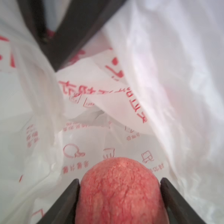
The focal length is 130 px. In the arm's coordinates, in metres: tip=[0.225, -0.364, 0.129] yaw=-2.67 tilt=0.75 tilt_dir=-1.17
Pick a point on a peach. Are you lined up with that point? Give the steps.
Peach: at (119, 193)
Where the gripper would land, going straight down: (116, 183)
Offset right in the picture ~ 0.001 m
Offset up in the picture ~ 0.000 m
Picture right, in the arm's axes = (cos(yaw), sin(yaw)) = (cos(-2.67), sin(-2.67)) = (-0.891, -0.454)
Picture up, in the arm's axes = (-sin(yaw), cos(yaw)) = (0.454, -0.891)
Move = offset right * picture right + offset up * picture up = 0.001 * (-0.891, -0.454) + 0.000 * (0.454, -0.891) = (-0.001, 0.000) m
Goal = tip + move = (0.225, -0.364) + (-0.001, 0.000) = (0.224, -0.364) m
Length of the move = sqrt((-0.001)**2 + 0.000**2) = 0.001 m
Lined up (within 0.02 m)? 0.001 < 0.02, so yes
